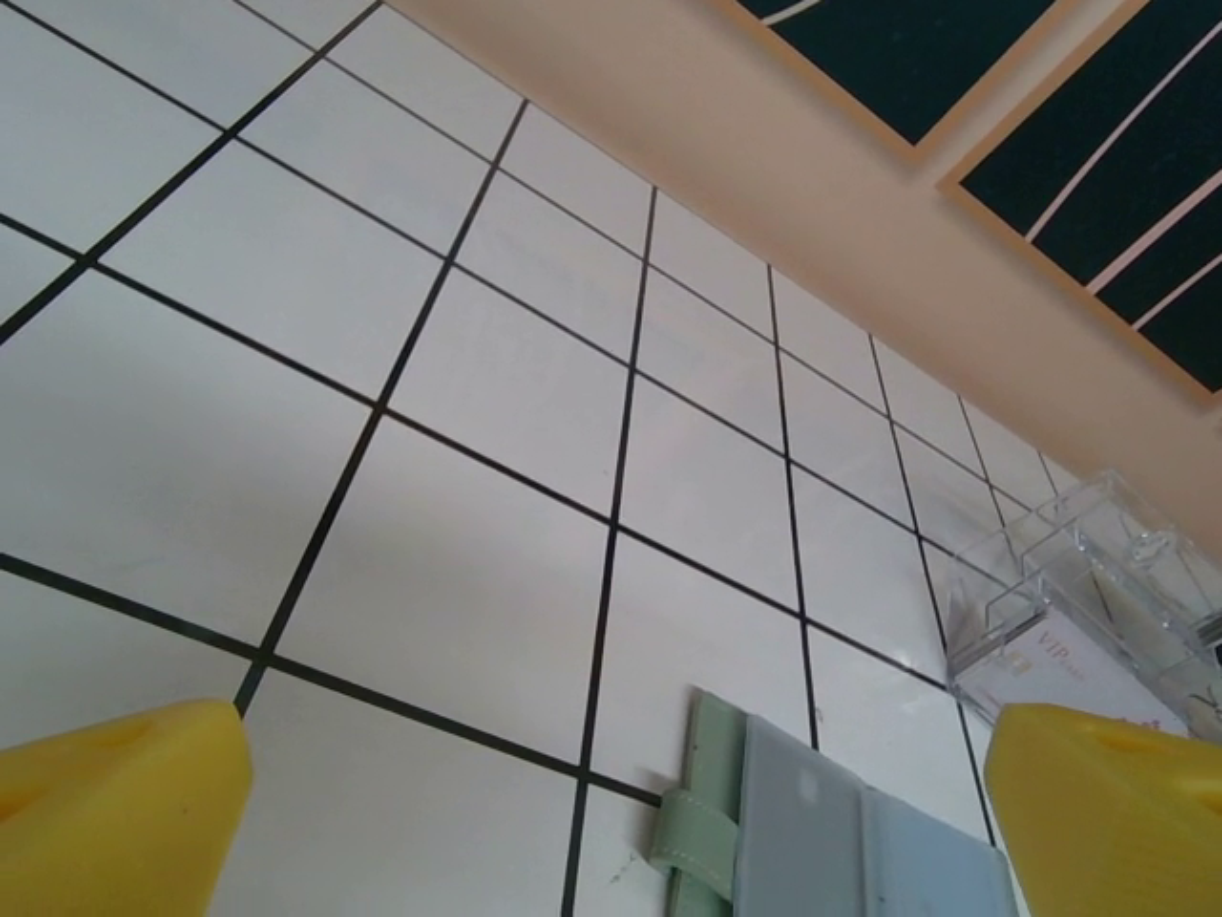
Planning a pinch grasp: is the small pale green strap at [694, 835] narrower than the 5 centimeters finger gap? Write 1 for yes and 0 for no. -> 1
